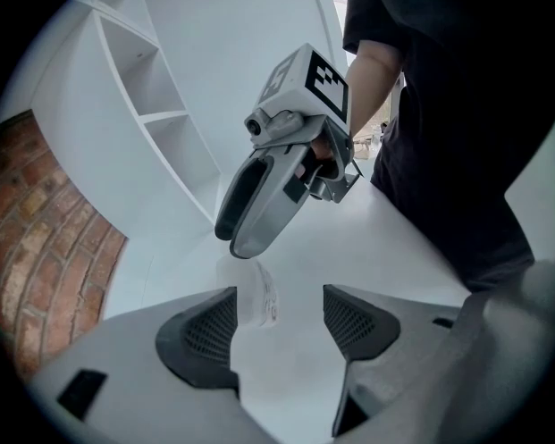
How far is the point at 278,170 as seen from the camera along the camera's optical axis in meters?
0.095

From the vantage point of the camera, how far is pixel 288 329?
14.2 cm

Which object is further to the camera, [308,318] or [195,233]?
[195,233]

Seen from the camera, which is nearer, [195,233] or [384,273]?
[384,273]

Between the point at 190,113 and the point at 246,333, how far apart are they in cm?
57.3

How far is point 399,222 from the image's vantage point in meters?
0.191

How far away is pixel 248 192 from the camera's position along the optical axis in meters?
0.160

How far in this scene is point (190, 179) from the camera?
0.454m

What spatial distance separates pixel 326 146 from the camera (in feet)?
0.351

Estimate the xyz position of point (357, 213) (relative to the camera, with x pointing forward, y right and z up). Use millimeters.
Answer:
(229, 148, 17)

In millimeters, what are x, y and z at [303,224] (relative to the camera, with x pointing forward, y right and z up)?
(243, 47, -5)

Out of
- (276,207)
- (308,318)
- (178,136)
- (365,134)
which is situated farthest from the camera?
(365,134)

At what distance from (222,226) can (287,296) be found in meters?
0.124

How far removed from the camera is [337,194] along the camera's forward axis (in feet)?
0.510

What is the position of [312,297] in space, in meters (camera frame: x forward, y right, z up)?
(0.160, 0.045, -0.099)

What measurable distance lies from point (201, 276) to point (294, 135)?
0.267 m

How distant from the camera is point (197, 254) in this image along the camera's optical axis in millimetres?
265

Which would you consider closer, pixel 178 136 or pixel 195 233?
pixel 195 233

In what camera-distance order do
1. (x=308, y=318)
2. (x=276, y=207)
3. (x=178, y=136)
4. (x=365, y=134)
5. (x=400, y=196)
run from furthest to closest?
(x=365, y=134) → (x=178, y=136) → (x=400, y=196) → (x=308, y=318) → (x=276, y=207)

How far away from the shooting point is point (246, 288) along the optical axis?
4.61 inches

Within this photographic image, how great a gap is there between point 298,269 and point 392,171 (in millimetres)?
251

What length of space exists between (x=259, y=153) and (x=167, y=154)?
0.451m

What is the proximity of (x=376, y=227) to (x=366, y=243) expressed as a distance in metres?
0.040
